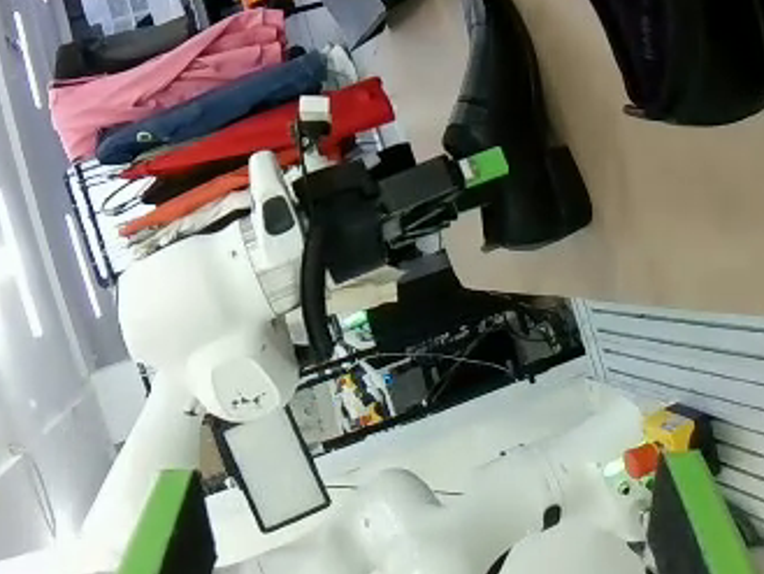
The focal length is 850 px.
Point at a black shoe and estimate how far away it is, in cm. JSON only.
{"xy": [537, 207], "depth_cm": 74.3}
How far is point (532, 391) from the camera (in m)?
1.46
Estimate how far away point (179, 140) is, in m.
2.14
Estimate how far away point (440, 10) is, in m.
0.95
